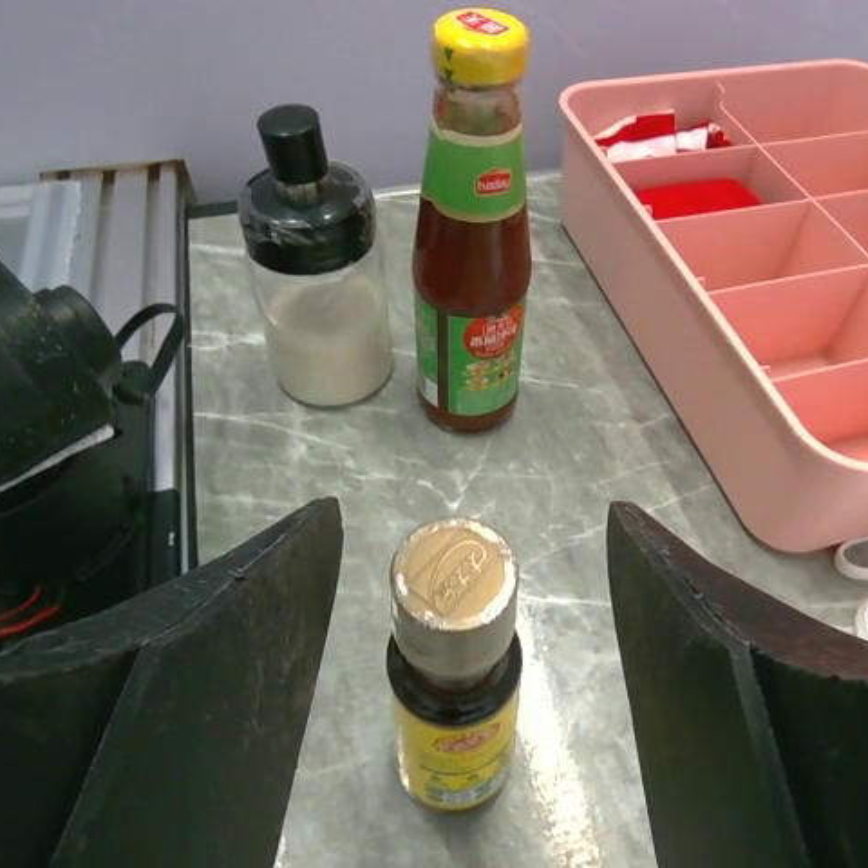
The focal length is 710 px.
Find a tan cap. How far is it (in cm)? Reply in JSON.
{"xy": [454, 568], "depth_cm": 15.3}
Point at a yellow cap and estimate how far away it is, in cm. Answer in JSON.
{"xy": [478, 44], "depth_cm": 23.0}
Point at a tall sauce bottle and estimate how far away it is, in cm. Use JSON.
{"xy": [471, 252], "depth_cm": 28.3}
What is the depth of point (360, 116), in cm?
50.2
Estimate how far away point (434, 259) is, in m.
0.29
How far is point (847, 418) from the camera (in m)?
0.36
